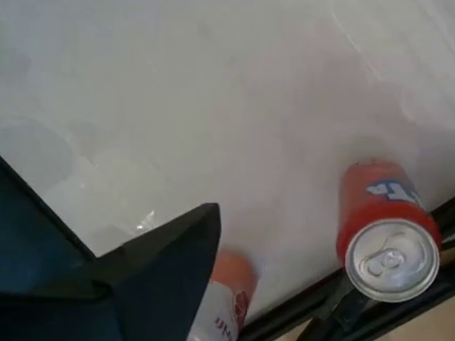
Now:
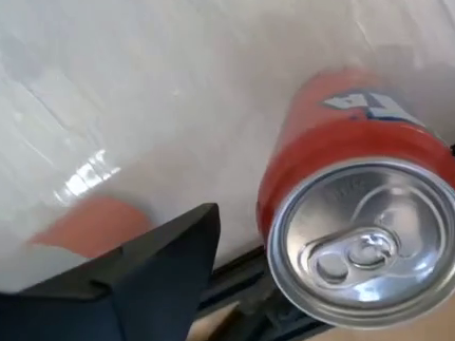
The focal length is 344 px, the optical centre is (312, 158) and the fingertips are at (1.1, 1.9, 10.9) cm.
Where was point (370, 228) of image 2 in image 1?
[391, 250]
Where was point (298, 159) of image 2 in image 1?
[355, 222]
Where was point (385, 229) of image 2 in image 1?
[399, 250]
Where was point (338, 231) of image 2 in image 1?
[377, 251]
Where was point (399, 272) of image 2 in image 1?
[406, 272]
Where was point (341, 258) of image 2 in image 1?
[379, 264]
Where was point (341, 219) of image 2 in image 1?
[378, 246]
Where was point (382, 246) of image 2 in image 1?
[398, 258]
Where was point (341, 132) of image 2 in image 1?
[375, 209]
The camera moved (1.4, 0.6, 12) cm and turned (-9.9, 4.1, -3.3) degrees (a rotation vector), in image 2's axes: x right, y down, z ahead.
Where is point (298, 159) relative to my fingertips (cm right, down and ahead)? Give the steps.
Match in image 1: (355, 222)
Lens distortion: small
Corrected for the turn = (355, 222) rotated by (9.9, -4.1, 3.3) degrees = (328, 163)
Parallax in x = 328 - 298 = 30 px
Pixels from centre = 328 - 312 = 16 px
Depth = (focal length * move right - pixels from centre * move ahead) / parallax = (344 * 1.4 - 16 * 12) / 30 = (481.6 - 192) / 30 = 289.6 / 30 = 9.7 cm
Right of the camera = (x - centre x) * depth / focal length = (298 - 312) * 9.7 / 344 = -0.4 cm
Down from the camera = (y - centre y) * depth / focal length = (159 - 158) * 9.7 / 344 = 0.0 cm
Offset = (right, down, depth) - fingertips = (-0.4, 0.0, 9.7) - (1.1, 1.9, 10.9) = (-1.5, -1.9, -1.2) cm
Between the fingers? no
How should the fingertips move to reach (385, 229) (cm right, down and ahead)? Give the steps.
Match in image 1: (399, 250)
Lens distortion: small, but the parallax is too slight for a reliable depth
Estimated depth: about 9.0 cm
Right of the camera = (x - centre x) * depth / focal length = (385 - 312) * 9.0 / 344 = 1.9 cm
Down from the camera = (y - centre y) * depth / focal length = (229 - 158) * 9.0 / 344 = 1.9 cm
Offset = (right, down, depth) - fingertips = (1.9, 1.9, 9.0) - (1.1, 1.9, 10.9) = (0.8, 0.0, -1.9) cm
Between the fingers? yes
